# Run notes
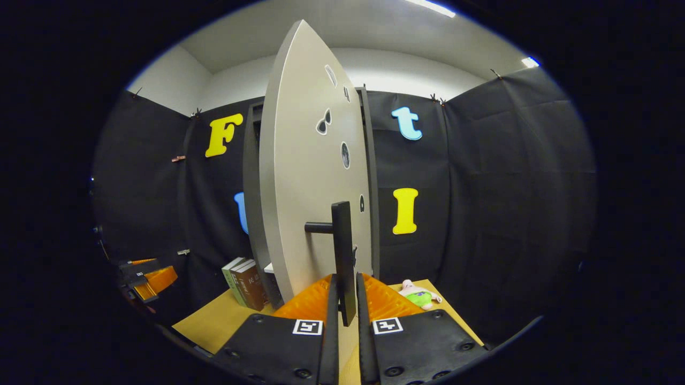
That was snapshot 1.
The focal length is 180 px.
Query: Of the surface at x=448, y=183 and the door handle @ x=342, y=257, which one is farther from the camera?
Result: The surface at x=448, y=183.
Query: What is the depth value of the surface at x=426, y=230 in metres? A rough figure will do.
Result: 1.05 meters.
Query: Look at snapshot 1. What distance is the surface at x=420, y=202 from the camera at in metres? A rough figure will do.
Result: 1.04 meters.
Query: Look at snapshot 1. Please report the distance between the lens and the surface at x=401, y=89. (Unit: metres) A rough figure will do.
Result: 1.06 meters.
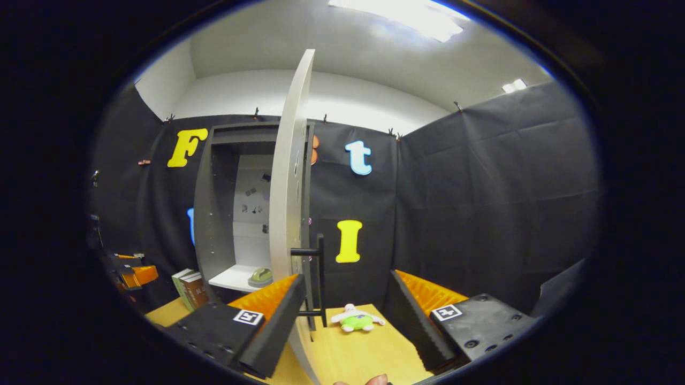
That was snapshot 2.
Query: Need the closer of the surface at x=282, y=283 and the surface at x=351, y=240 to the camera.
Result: The surface at x=282, y=283.
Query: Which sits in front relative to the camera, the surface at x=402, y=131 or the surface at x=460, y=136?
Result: The surface at x=460, y=136.
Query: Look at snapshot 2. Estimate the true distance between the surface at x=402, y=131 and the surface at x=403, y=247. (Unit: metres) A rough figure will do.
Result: 1.20 meters.
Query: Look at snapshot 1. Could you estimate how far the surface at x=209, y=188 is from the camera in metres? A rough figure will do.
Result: 0.74 meters.
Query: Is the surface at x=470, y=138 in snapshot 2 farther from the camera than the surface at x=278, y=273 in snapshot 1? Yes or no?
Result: Yes.
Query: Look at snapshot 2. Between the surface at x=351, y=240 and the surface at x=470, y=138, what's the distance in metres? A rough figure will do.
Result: 1.03 meters.
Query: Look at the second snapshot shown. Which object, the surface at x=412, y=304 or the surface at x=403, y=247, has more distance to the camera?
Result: The surface at x=403, y=247.
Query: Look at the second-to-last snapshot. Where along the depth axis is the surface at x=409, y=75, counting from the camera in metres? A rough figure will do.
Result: 1.08 meters.
